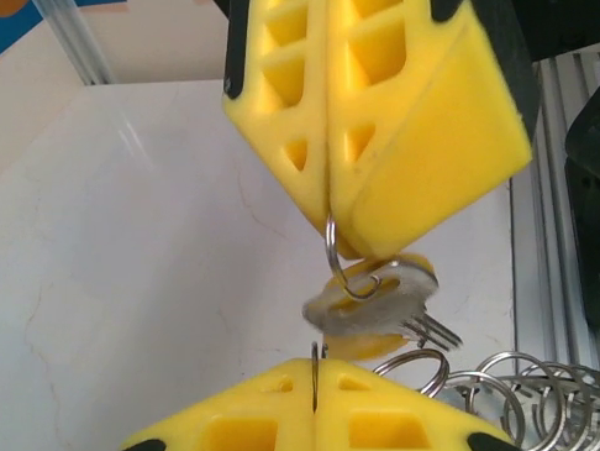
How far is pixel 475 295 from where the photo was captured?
0.426 metres

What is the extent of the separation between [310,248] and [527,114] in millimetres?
417

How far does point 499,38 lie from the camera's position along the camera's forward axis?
7.8cm

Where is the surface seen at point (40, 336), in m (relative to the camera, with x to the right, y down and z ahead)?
(-0.263, 0.112, 0.499)

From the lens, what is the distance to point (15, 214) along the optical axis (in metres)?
0.646

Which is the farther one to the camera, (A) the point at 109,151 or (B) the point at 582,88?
(A) the point at 109,151

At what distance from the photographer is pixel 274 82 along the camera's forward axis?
0.306 ft

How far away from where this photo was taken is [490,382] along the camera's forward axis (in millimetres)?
351

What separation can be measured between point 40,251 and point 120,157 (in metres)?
0.171

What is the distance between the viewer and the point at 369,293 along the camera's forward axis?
0.284 ft

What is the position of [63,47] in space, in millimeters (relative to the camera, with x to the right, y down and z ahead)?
(-402, -302, 815)

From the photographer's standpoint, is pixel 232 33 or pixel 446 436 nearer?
pixel 446 436

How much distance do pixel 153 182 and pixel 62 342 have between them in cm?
22.9

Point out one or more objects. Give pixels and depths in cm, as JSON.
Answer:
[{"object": "pale key", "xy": [377, 302], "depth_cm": 8.9}]

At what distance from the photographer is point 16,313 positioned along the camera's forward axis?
0.528m

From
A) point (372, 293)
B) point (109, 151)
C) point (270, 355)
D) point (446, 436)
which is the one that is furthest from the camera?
point (109, 151)

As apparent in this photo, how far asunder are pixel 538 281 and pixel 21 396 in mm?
482

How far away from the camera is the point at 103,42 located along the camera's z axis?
2.715ft
